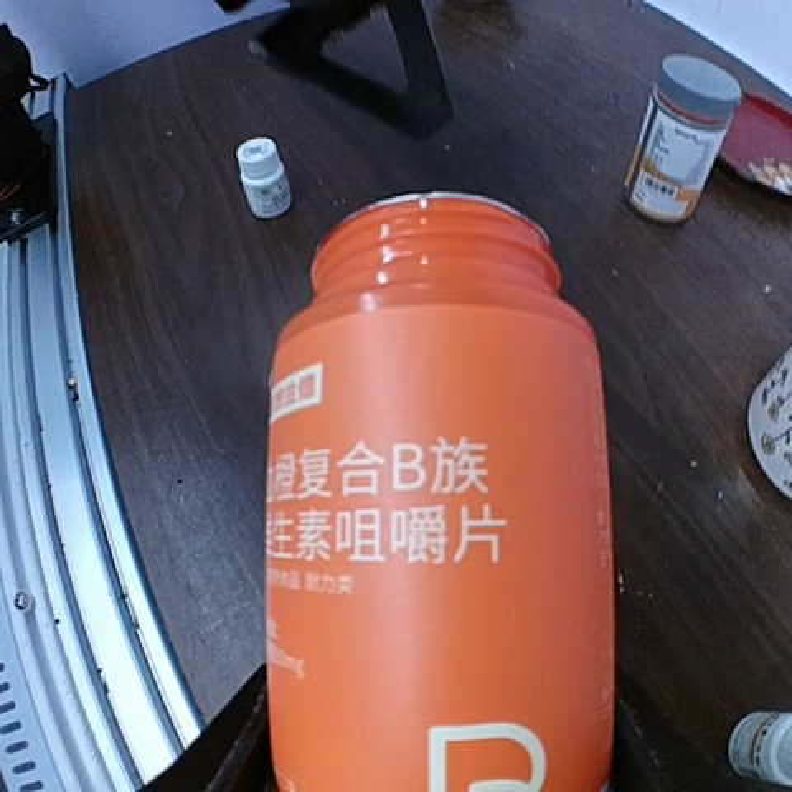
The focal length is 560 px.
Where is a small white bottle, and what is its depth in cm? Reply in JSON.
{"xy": [263, 174], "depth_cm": 32.6}
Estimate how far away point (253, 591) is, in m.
0.243
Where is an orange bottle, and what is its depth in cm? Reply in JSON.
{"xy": [439, 532], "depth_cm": 5.8}
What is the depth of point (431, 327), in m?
0.065
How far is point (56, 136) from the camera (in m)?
0.436
